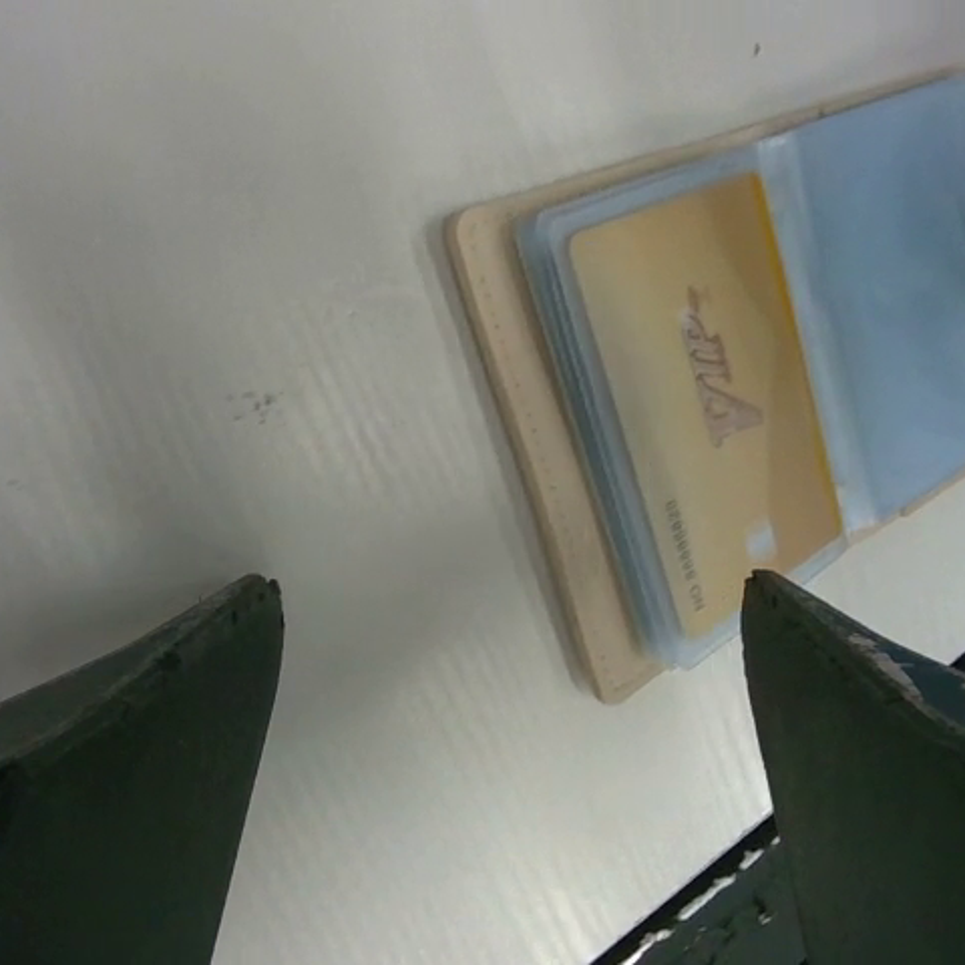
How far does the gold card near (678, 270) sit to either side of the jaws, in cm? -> right 3 centimetres
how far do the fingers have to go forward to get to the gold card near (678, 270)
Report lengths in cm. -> 6 centimetres
